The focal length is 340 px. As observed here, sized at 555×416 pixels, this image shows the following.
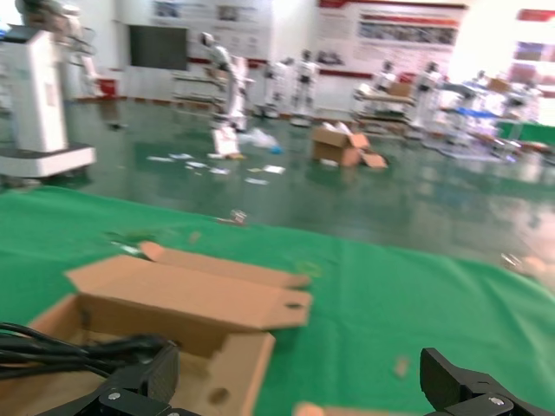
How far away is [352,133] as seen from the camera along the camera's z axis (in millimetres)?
4008

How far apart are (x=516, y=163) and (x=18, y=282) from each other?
584.5 centimetres

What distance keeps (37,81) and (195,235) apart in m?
2.504

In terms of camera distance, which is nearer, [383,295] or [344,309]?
[344,309]

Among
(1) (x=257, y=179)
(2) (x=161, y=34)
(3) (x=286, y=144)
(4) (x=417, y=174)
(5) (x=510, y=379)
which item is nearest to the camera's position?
(5) (x=510, y=379)

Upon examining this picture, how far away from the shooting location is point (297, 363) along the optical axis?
0.413 metres

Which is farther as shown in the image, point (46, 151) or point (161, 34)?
point (161, 34)

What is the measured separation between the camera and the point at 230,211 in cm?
269.0

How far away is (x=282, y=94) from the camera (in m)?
5.739

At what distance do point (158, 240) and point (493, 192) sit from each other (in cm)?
397.7

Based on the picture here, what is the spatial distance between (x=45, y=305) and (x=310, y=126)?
18.641 feet

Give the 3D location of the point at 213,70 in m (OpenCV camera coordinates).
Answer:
(-1.020, -2.176, 5.269)

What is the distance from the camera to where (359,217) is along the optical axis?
2.833m

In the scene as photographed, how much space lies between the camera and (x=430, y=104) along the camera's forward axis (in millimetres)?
5122

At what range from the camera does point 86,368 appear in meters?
0.332

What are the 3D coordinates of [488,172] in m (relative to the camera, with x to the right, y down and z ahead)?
(2.673, -0.489, 4.302)

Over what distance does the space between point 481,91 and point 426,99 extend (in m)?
0.731

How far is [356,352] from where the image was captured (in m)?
0.438

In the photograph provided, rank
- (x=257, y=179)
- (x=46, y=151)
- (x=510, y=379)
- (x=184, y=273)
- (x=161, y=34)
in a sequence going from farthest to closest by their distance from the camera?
(x=161, y=34)
(x=257, y=179)
(x=46, y=151)
(x=184, y=273)
(x=510, y=379)

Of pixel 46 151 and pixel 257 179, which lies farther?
pixel 257 179

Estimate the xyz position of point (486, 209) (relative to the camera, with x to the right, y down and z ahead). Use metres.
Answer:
(2.023, -0.010, 3.285)

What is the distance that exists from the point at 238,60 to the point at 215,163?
86.33 inches

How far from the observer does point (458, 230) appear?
9.120 feet
